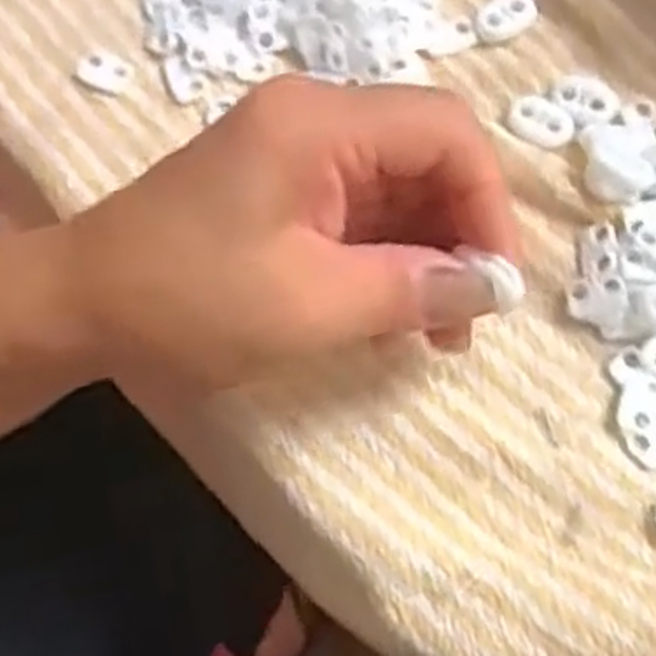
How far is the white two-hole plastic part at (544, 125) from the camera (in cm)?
34.8
